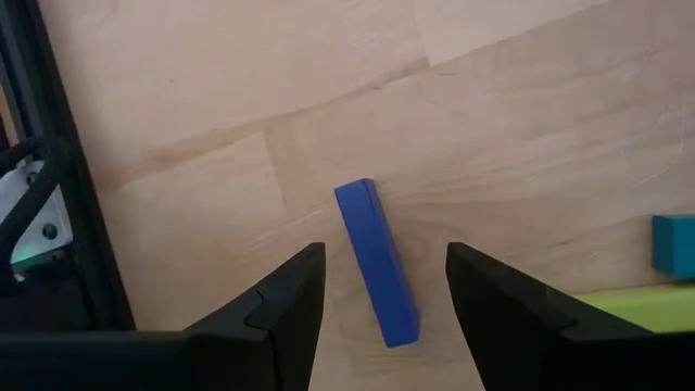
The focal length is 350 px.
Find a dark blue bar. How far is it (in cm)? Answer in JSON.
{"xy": [378, 262], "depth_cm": 15.8}
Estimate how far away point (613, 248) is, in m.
0.157
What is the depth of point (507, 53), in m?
0.160
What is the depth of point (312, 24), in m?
0.178
